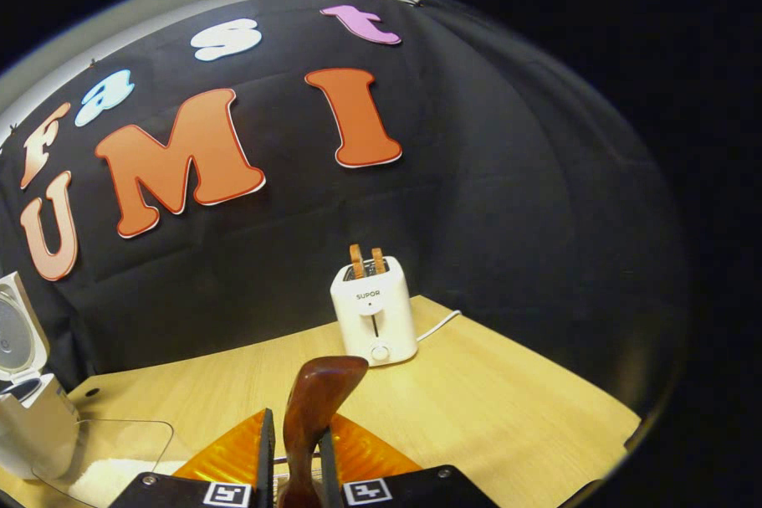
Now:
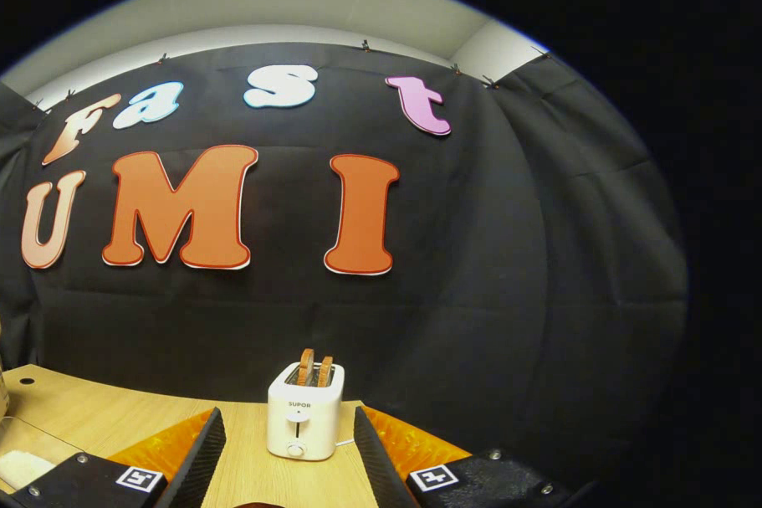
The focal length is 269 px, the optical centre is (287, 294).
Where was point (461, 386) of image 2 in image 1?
[510, 256]
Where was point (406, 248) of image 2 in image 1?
[409, 136]
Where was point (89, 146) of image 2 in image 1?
[61, 151]
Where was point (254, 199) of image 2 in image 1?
[247, 127]
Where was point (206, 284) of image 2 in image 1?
[231, 217]
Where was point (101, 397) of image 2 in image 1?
[168, 371]
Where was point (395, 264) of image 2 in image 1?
[404, 150]
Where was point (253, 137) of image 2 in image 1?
[222, 82]
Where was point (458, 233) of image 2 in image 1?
[450, 116]
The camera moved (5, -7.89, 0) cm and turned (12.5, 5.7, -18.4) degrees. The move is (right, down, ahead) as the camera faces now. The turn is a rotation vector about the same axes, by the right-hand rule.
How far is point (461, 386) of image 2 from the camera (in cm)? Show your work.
In image 1: (510, 256)
Lens distortion: too large to triangulate
Depth by eye ~ 50.6 cm
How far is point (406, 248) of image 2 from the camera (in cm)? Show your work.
In image 1: (409, 136)
Lens distortion: too large to triangulate
Depth by eye ~ 58.9 cm
